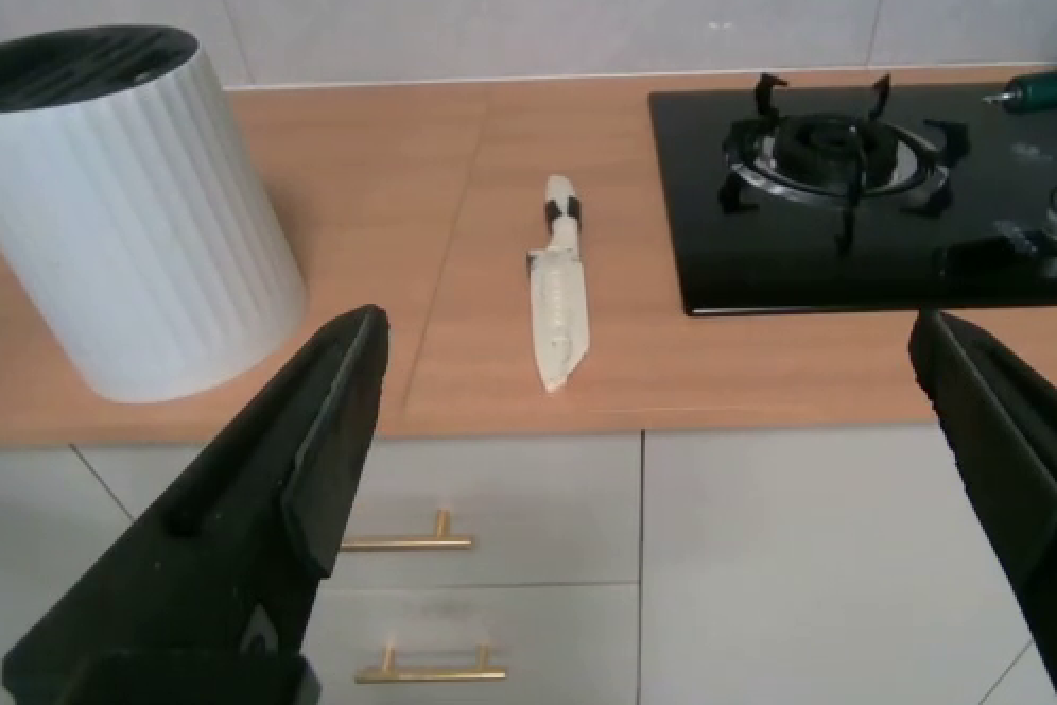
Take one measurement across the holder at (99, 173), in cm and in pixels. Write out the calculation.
Physical size ≈ 24.2 cm
Opposite edges: (40, 35), (193, 394)
Size in the image = √((193 - 40)² + (394 - 35)²) = 390 px
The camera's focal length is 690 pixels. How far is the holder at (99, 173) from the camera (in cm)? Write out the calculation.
Depth = focal length × physical size / size in the image = 690 × 24.2 / 390 = 42.8 cm
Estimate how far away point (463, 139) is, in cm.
72.5
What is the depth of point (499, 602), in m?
0.641
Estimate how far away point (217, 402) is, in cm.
45.6
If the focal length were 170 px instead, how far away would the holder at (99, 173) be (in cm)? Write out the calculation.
Depth = focal length × physical size / size in the image = 170 × 24.2 / 390 = 10.5 cm
